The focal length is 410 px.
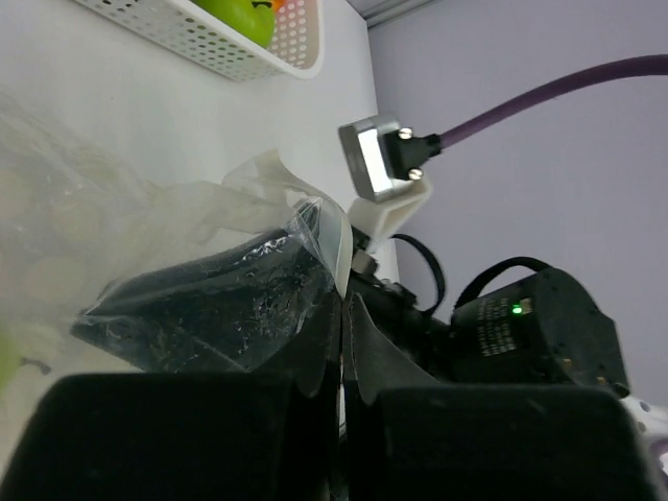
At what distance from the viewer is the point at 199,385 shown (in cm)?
3.4

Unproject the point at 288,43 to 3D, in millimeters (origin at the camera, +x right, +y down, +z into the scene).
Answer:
(-58, -240, 467)

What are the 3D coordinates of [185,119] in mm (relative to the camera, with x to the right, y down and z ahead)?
(-146, -125, 383)

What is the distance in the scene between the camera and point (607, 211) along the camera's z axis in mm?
645

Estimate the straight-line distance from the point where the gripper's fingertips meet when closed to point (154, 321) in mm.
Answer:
79

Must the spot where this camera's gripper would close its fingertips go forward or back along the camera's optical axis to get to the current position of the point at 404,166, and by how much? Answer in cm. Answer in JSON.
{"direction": "forward", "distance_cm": 4.4}

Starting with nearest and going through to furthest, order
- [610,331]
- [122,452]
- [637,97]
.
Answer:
[122,452]
[610,331]
[637,97]

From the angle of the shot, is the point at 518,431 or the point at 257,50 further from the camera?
the point at 257,50

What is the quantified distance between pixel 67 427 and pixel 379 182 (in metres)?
0.175

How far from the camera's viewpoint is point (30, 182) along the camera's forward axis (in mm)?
266

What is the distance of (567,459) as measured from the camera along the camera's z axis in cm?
3.0

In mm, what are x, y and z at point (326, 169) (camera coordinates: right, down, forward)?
(-19, -120, 599)

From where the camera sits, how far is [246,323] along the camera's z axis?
165 millimetres

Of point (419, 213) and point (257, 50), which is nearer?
point (257, 50)

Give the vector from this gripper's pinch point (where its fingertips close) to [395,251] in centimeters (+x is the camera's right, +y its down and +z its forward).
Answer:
(10.7, -1.9, 64.5)

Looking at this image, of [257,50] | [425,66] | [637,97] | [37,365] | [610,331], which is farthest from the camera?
[425,66]

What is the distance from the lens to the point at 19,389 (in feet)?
0.806

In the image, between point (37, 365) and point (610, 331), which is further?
point (37, 365)

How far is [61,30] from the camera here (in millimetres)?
294

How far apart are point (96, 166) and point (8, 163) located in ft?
0.183

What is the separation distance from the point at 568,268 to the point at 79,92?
0.702m

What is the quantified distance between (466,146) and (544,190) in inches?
6.30

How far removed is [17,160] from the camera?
10.26 inches

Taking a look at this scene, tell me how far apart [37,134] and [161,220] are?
0.096 m

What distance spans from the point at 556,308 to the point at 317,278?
0.105 m

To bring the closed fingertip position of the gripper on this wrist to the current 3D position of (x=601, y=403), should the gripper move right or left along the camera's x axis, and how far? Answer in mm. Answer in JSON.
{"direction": "right", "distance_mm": 20}

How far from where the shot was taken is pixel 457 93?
76.3cm
